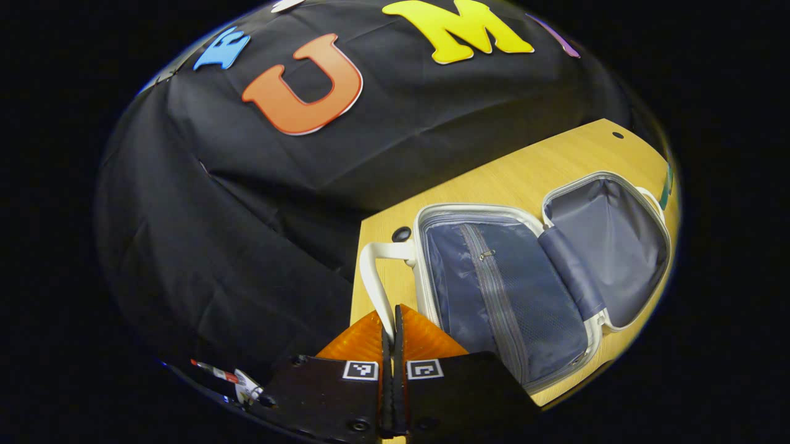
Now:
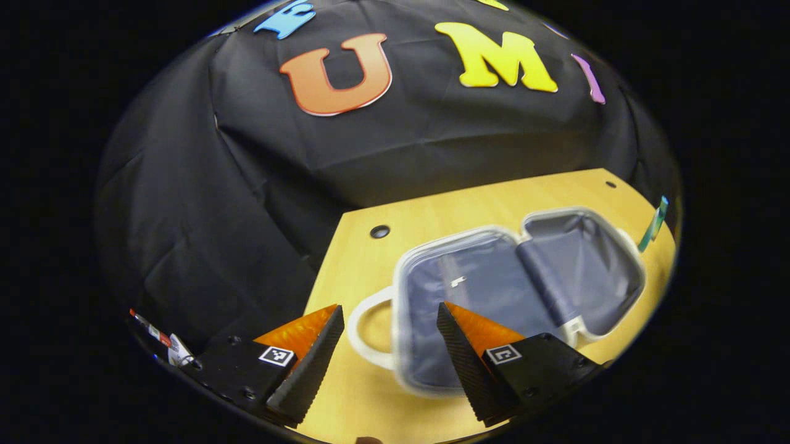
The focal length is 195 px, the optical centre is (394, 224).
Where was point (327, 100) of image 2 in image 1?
[305, 116]
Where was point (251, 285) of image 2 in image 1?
[296, 310]
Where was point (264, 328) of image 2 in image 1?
[321, 343]
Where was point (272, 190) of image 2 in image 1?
[286, 216]
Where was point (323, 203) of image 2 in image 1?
[338, 217]
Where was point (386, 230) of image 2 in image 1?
[407, 232]
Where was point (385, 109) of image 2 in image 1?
[367, 109]
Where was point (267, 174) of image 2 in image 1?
[275, 203]
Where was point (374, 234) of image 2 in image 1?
[396, 237]
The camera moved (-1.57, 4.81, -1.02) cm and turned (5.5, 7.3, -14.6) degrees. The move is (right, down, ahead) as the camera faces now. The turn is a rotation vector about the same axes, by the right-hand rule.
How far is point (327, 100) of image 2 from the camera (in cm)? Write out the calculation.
Match in image 1: (305, 116)
Lens distortion: too large to triangulate
Depth: about 37.9 cm
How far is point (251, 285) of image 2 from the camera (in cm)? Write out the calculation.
Match in image 1: (296, 310)
Lens distortion: too large to triangulate
Depth: about 43.3 cm
